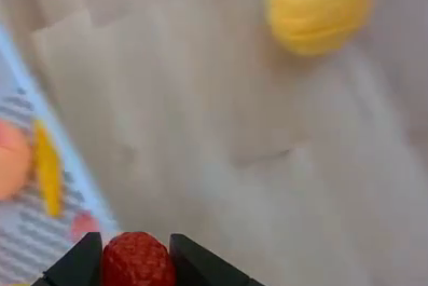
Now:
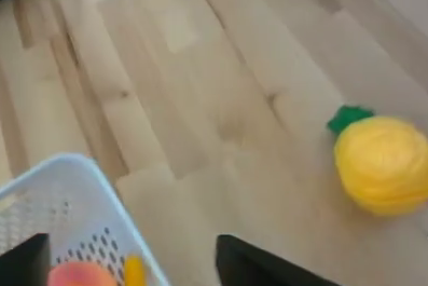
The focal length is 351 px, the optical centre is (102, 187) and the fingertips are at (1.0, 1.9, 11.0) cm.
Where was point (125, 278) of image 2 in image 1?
[37, 139]
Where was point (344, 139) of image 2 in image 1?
out of view
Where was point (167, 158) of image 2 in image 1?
[88, 5]
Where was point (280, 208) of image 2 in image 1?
[205, 58]
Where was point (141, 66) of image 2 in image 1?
out of view
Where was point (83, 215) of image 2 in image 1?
out of view
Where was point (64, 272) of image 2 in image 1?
out of view
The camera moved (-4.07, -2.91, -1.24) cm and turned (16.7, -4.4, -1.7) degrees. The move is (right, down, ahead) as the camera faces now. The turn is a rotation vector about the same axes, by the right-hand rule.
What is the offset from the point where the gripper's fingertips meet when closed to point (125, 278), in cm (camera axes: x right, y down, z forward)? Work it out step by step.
In image 1: (37, 139)
Lens distortion: small
Without the rotation = (37, 139) rotated by (-16.7, 4.4, 1.7) degrees = (65, 241)
Shift in x = 65 - 125 = -60 px
Pixels from centre = 65 - 102 = -37 px
Depth = (focal length · move right - pixels from centre · move ahead) / shift = (351 · (-4.07) - (-37) · (-1.24)) / (-60) = (-1428.57 - 45.88) / (-60) = -1474.45 / (-60) = 24.6 cm
Right of the camera = (x - centre x) · depth / focal length = (125 - 102) · 24.6 / 351 = 1.6 cm
Down from the camera = (y - centre y) · depth / focal length = (278 - 187) · 24.6 / 351 = 6.4 cm
From the fingertips = (right, down, depth) - fingertips = (1.6, 6.4, 24.6) - (1.0, 1.9, 11.0) = (0.6, 4.5, 13.6) cm
If I closed now, would that point be between the fingertips? no
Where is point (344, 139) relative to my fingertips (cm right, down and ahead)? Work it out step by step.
In image 1: out of view, so can't triangulate
Estimated depth ≈ 21.1 cm
Right of the camera ≈ 14.8 cm
Down from the camera ≈ -2.9 cm
From the fingertips = (right, down, depth) - fingertips = (14.8, -2.9, 21.1) - (1.0, 1.9, 11.0) = (13.8, -4.8, 10.1) cm
If I closed now, would that point be between the fingertips? no
